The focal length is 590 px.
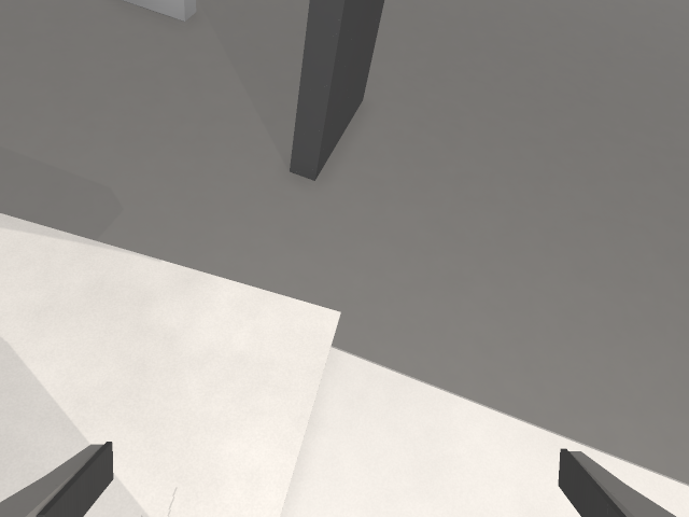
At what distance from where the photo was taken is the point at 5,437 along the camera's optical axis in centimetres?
19.6

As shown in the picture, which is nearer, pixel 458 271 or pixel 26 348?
pixel 26 348

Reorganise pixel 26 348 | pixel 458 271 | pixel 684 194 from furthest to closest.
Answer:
pixel 684 194, pixel 458 271, pixel 26 348

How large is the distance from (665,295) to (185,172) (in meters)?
1.14

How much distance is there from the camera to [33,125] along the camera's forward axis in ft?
4.53

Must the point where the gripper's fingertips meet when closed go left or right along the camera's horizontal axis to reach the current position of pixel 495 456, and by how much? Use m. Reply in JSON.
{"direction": "right", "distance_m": 0.058}

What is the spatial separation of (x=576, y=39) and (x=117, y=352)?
7.370 feet

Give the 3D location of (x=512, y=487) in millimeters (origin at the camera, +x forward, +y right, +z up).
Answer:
(215, 61, -83)

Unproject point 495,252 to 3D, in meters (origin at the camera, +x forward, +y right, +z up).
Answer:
(1.354, 0.346, 0.014)

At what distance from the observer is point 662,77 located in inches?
79.84

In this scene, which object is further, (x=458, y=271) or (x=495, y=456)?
(x=458, y=271)

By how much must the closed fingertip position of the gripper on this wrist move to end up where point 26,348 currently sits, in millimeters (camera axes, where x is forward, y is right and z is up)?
(90, -115, 11)

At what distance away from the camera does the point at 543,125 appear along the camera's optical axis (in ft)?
5.64

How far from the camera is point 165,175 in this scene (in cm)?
134.5

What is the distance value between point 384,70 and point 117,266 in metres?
1.64

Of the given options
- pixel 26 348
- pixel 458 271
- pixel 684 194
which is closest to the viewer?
pixel 26 348

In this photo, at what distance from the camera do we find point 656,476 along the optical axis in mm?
227

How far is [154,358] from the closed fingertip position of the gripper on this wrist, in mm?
118

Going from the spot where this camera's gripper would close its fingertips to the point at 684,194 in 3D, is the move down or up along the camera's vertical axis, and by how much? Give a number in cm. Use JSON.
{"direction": "up", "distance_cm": 21.9}

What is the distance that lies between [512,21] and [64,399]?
7.305ft

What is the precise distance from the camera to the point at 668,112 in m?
1.88

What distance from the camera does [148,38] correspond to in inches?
66.30

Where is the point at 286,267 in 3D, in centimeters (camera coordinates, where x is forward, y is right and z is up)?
(122.9, -12.0, -1.9)

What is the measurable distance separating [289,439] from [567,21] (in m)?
2.35

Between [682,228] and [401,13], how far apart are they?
1.13 m

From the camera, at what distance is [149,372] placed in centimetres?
21.9
